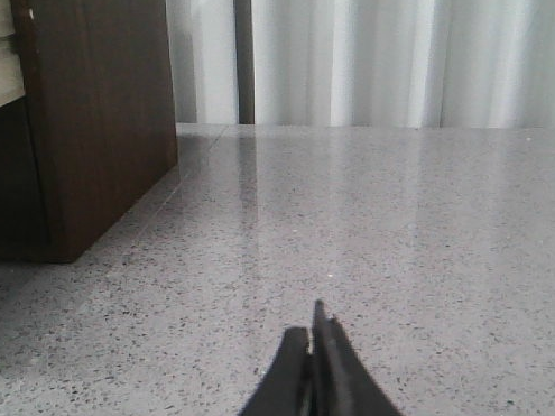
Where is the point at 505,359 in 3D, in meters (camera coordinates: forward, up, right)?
(0.280, -0.078, 0.118)

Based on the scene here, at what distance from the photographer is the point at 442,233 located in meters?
0.431

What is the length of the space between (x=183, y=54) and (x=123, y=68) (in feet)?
1.060

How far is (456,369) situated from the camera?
273 mm

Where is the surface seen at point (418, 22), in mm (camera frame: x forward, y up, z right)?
(727, 244, 187)

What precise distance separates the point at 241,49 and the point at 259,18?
4.8 cm

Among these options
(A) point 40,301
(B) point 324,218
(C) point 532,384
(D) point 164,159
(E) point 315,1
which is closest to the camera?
(C) point 532,384

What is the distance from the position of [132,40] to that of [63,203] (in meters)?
0.172

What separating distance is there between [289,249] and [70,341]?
16.4 centimetres

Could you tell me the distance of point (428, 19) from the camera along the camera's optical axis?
72.2 cm

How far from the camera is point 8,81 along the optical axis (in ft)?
1.083

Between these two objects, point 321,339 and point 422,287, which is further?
point 422,287

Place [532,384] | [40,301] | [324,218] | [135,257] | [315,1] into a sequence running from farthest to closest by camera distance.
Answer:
[315,1] → [324,218] → [135,257] → [40,301] → [532,384]

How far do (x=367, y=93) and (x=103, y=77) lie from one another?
43.3 centimetres

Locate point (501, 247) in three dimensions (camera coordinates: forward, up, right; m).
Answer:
(0.407, -0.029, 0.168)

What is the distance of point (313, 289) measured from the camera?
1.152 ft

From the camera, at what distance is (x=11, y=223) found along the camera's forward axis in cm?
37.9

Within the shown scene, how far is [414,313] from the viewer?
0.322 meters

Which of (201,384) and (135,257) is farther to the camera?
(135,257)

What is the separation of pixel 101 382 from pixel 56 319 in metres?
0.071

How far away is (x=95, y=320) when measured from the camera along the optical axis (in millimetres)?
322

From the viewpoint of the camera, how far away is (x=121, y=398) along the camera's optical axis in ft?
0.853

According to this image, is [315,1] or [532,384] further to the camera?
[315,1]
